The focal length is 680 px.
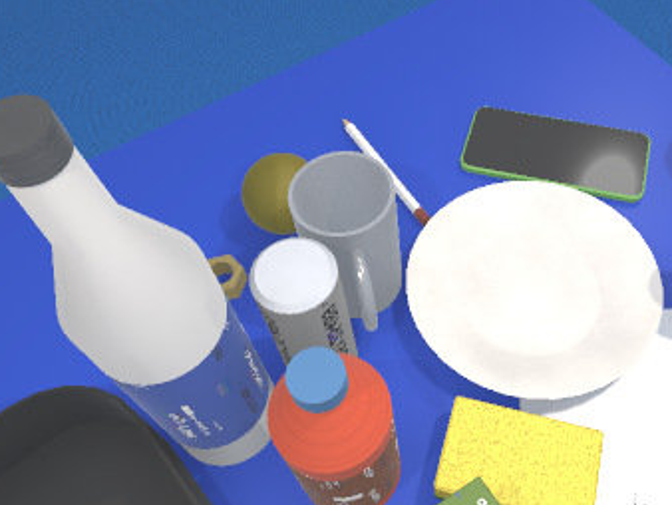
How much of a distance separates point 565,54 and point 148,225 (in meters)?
0.498

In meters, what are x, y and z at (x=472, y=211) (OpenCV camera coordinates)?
(0.112, -0.033, 0.551)

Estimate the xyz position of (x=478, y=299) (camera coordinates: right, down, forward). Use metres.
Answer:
(0.111, 0.036, 0.521)

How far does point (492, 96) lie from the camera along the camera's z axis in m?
0.644

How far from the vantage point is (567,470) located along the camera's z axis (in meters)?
0.420

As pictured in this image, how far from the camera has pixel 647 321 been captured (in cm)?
47.6

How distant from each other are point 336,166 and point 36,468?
302 millimetres

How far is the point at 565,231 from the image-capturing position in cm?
54.0

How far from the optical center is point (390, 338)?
20.43 inches

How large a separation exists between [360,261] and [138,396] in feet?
0.518

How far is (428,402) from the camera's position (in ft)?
1.599

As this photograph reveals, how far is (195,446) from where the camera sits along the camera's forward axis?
0.446m

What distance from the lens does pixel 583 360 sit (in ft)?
1.560
